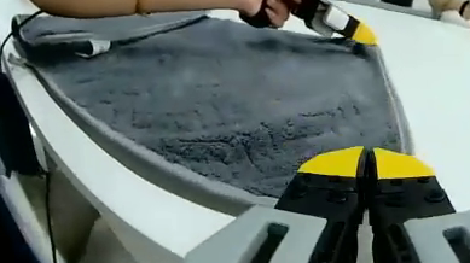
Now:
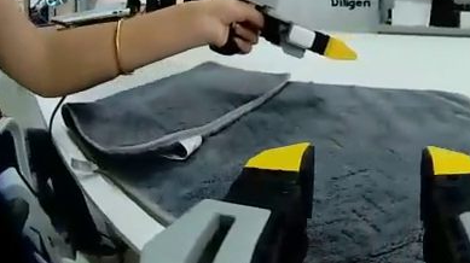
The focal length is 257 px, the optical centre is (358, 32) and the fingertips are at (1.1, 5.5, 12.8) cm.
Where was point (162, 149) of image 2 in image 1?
[75, 45]
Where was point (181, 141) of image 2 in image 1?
[92, 41]
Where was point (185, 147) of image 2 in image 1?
[93, 47]
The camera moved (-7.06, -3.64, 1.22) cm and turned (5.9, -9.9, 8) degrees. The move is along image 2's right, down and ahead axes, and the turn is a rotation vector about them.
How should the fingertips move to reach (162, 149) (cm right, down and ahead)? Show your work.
In image 1: (75, 45)
Lens distortion: too large to triangulate
Estimated depth ≈ 16.5 cm
Right of the camera ≈ -18.0 cm
Down from the camera ≈ 10.8 cm
Offset = (right, down, depth) − fingertips = (-18.0, 10.8, 16.5) − (1.1, 5.5, 12.8) = (-19.1, 5.3, 3.7) cm
If I closed now, would that point be between the fingertips? no
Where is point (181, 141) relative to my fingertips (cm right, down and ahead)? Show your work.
In image 1: (92, 41)
Lens distortion: too large to triangulate
Estimated depth ≈ 17.0 cm
Right of the camera ≈ -15.5 cm
Down from the camera ≈ 9.6 cm
Offset = (right, down, depth) − fingertips = (-15.5, 9.6, 17.0) − (1.1, 5.5, 12.8) = (-16.6, 4.1, 4.2) cm
If I closed now, would that point be between the fingertips? no
